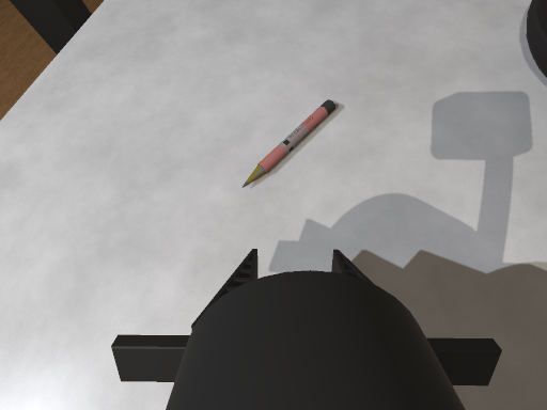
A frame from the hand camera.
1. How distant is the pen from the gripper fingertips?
The gap is 12 centimetres.
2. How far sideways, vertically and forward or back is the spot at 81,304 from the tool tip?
You'd move 15 centimetres left, 6 centimetres down and 4 centimetres forward.
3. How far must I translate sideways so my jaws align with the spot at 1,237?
About 24 centimetres left.
